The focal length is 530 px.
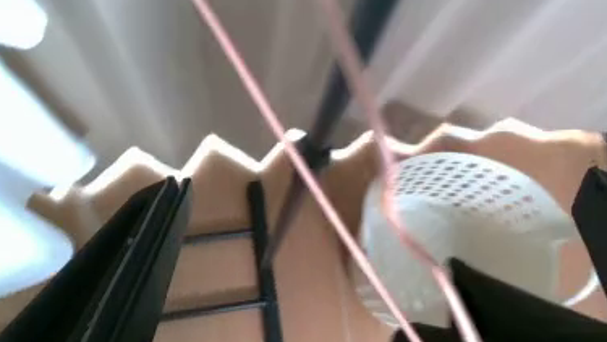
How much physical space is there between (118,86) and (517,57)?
0.670 metres

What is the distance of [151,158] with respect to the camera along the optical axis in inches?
49.53

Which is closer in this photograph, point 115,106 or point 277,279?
point 115,106

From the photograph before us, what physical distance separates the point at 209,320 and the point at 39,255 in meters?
0.504

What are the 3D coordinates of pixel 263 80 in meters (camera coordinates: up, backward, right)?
(0.144, -0.872, -0.062)

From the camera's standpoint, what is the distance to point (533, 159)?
4.791ft

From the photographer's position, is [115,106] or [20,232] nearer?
[20,232]

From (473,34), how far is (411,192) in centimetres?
48.1

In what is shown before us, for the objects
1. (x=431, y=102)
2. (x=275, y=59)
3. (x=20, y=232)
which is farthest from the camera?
(x=431, y=102)

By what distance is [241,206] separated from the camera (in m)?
1.296

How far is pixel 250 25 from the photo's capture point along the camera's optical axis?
74.2cm

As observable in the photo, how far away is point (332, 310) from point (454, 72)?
0.610 m

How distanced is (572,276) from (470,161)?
11.88 inches

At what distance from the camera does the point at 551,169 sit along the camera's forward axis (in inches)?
57.51

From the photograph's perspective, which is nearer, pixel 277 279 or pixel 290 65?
pixel 290 65

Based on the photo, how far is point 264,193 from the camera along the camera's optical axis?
4.281 ft

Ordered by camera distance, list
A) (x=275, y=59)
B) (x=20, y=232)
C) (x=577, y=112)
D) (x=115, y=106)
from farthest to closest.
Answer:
(x=577, y=112)
(x=115, y=106)
(x=275, y=59)
(x=20, y=232)

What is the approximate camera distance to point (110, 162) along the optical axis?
4.055 feet

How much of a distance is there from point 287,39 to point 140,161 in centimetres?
64.9

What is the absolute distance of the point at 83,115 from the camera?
37.81 inches

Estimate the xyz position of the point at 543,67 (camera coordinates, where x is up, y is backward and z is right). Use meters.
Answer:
(0.201, -1.013, 0.465)

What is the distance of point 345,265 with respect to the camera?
50.56 inches

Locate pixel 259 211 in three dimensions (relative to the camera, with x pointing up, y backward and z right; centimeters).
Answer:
(-9.7, -127.8, -10.1)
